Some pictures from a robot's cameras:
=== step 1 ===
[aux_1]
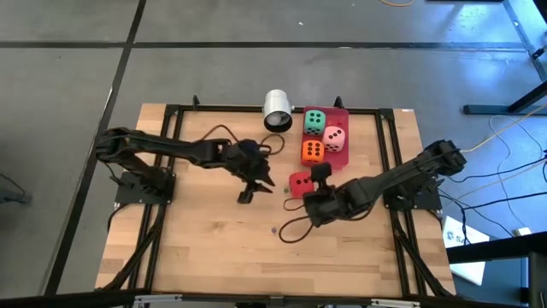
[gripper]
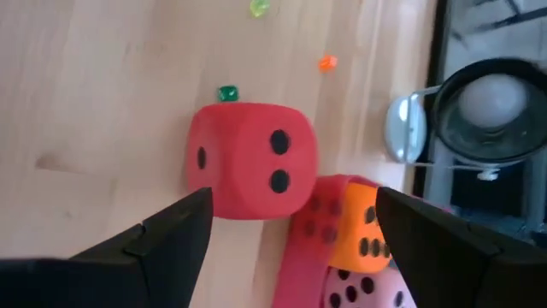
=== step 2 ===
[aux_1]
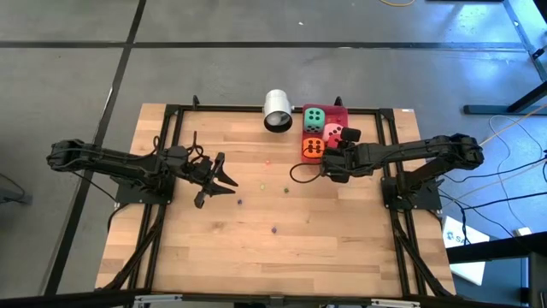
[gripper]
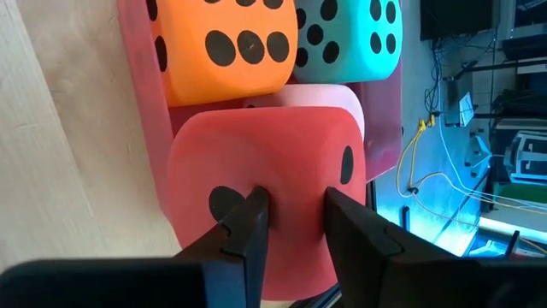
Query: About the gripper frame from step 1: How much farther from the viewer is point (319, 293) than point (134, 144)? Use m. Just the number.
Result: 0.062
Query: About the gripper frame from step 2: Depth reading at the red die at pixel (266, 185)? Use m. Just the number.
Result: 0.100
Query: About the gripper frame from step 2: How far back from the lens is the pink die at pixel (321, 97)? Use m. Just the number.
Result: 0.188
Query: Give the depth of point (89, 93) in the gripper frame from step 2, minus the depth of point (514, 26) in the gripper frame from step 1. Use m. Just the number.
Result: -2.852
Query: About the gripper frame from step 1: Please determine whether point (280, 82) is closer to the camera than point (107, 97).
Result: no
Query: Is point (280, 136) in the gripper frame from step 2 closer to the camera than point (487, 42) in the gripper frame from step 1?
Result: yes
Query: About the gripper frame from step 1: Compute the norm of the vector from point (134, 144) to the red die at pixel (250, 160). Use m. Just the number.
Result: 0.098
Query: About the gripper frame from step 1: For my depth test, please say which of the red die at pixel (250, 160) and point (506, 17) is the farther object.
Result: point (506, 17)
